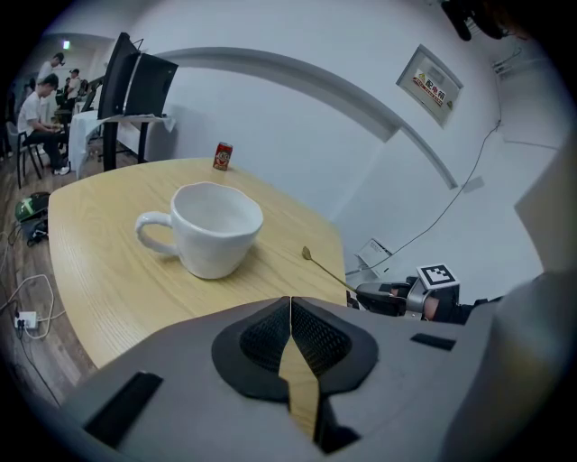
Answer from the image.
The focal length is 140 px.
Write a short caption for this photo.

Gripper facing a tabletop mug

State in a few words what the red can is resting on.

On the wooden table

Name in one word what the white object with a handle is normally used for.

Drinking

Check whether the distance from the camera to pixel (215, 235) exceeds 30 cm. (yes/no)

No

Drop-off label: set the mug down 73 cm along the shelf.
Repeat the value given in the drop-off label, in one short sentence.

The label gives 73 cm.

